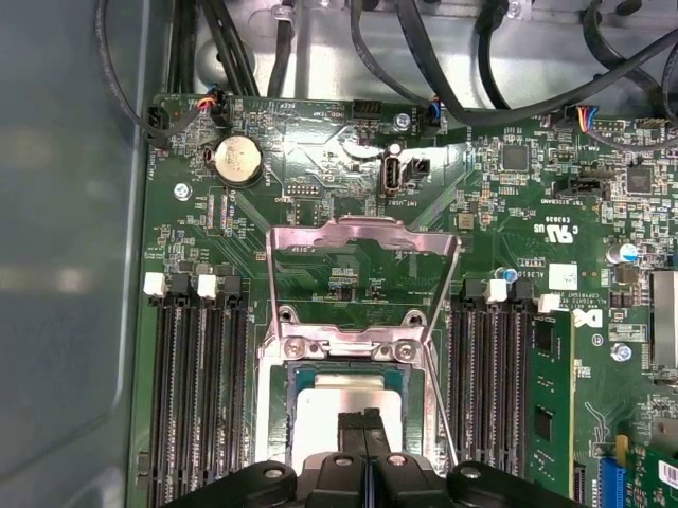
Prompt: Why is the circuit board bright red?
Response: It isn't red; it's green.

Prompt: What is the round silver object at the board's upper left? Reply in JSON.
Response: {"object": "coin cell battery"}

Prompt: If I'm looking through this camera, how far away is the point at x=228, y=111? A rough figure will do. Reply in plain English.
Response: Its depth is about 7 inches.

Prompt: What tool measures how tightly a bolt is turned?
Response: A torque wrench

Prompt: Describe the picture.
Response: A black gripper reaches over a processor socket on a green circuit board, with black memory slots on both sides and black cables along the top.

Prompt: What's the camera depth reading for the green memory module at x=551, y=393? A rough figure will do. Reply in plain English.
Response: About 6 inches from the camera.

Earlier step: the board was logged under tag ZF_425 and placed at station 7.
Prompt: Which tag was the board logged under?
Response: ZF_425

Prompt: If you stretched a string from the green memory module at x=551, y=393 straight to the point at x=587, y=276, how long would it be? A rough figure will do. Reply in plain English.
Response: Around 2 inches.

